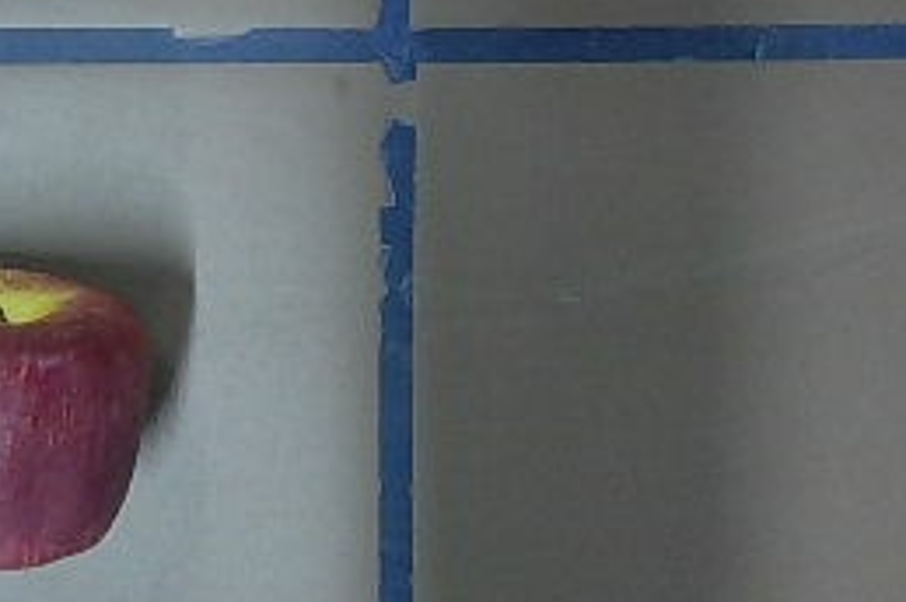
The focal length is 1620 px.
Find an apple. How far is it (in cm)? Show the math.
Position in the image: (8, 379)
Edge pixels: (8, 271), (8, 568)
Size in the image = 568 - 271 = 297 px
Actual size ≈ 8.1 cm
Distance = focal length × actual size / size in the image = 1620 × 8.1 / 297 = 44.2 cm
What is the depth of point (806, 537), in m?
0.479
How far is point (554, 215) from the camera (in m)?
0.466
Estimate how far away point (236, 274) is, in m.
0.471
